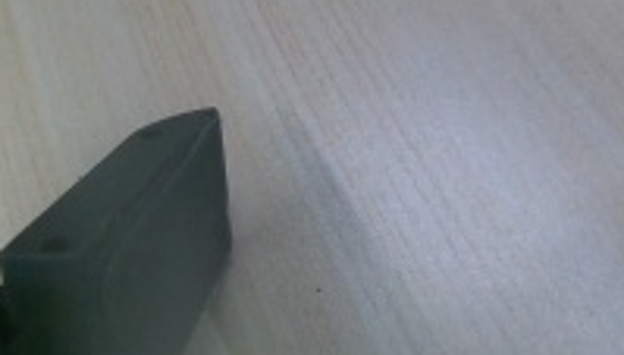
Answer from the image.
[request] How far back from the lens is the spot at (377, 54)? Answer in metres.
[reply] 0.119 m
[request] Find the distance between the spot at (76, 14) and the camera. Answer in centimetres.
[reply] 13.4 cm
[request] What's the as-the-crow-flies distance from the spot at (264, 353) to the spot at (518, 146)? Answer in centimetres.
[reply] 5.0 cm
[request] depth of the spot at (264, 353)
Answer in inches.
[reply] 4.0 in
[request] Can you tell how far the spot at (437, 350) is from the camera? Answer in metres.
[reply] 0.098 m
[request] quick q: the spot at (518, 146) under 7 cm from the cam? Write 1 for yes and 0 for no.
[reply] 0
